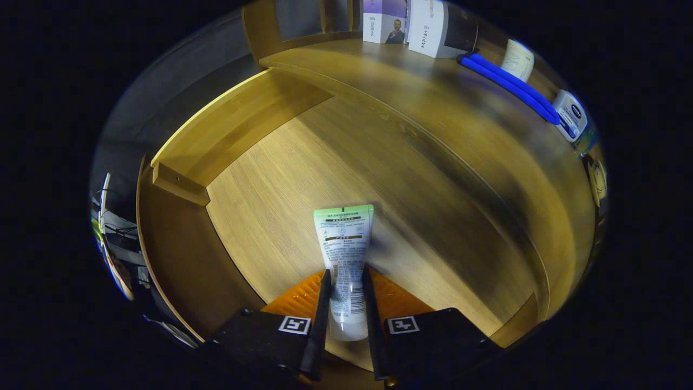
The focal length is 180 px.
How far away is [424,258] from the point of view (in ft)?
0.490

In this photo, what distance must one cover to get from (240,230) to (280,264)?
60 mm

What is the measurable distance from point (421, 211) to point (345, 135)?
0.419ft

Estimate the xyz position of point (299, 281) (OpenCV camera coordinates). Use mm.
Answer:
(-47, 85, 145)

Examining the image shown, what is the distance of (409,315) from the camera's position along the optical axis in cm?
6.5

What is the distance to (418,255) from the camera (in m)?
0.150

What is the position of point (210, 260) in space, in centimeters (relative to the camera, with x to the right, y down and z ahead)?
(-13.2, 6.3, 11.9)

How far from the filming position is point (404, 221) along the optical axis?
0.161 m

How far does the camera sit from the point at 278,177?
176 millimetres

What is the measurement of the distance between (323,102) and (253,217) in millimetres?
195

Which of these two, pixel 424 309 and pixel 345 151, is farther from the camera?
pixel 345 151

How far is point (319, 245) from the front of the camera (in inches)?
6.11

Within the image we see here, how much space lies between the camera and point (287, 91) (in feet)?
0.529

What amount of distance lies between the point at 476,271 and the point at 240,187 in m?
0.284

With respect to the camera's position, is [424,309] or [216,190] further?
[216,190]

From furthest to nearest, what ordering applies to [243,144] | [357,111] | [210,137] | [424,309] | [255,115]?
[357,111]
[243,144]
[255,115]
[210,137]
[424,309]

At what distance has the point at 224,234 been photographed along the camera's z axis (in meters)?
0.158

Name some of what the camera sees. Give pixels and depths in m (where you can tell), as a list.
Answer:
- soft plastic tube (345, 254)
- small white-and-blue jar (569, 114)
- open drawer (271, 179): 0.176 m
